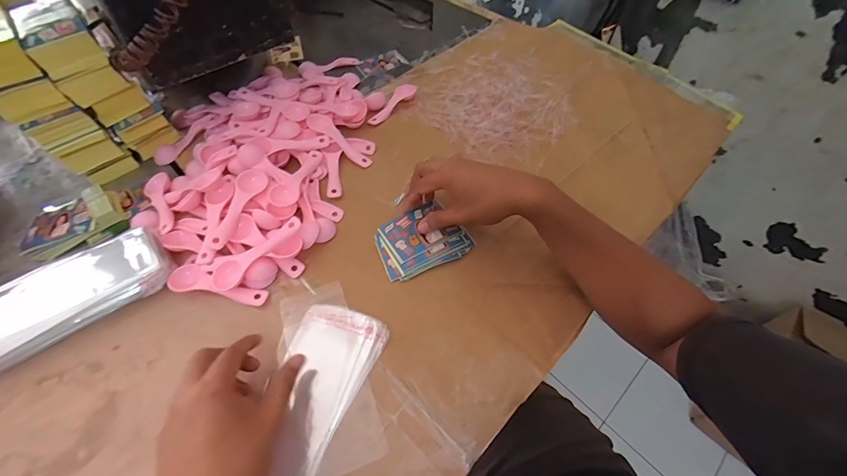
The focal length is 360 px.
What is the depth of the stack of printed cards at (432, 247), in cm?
44.8
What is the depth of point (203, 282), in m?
0.40
